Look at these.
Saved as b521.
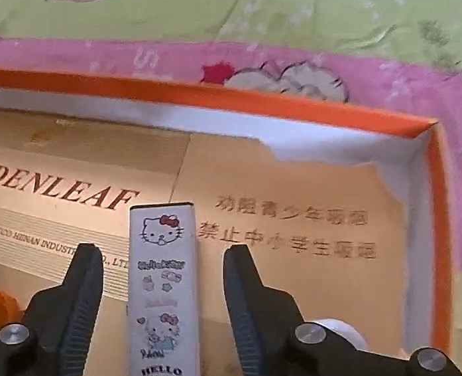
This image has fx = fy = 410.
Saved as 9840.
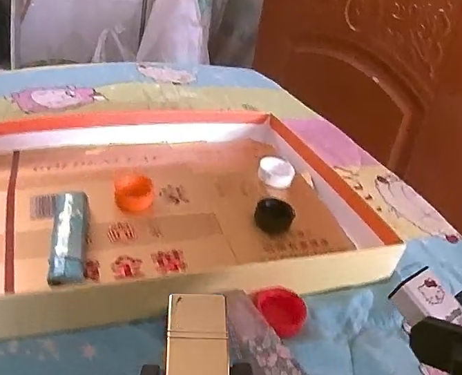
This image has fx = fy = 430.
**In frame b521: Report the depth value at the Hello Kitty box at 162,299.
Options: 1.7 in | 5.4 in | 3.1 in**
5.4 in

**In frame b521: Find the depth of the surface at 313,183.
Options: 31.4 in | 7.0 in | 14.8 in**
7.0 in

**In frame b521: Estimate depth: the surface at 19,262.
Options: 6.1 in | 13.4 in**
6.1 in

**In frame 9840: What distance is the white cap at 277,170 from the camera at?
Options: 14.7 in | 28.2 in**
14.7 in

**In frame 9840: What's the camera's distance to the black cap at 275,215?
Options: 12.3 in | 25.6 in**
12.3 in

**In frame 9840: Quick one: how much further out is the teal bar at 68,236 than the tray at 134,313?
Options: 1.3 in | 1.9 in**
1.3 in

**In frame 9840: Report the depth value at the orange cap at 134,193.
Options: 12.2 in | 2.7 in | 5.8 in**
12.2 in

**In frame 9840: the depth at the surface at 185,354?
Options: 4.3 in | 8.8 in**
4.3 in

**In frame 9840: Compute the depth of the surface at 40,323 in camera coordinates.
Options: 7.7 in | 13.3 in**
7.7 in

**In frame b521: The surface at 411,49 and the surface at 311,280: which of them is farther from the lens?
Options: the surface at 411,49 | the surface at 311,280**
the surface at 411,49

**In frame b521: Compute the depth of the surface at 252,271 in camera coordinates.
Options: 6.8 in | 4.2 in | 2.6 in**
4.2 in

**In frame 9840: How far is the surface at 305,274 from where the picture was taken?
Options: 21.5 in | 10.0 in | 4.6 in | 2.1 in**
10.0 in

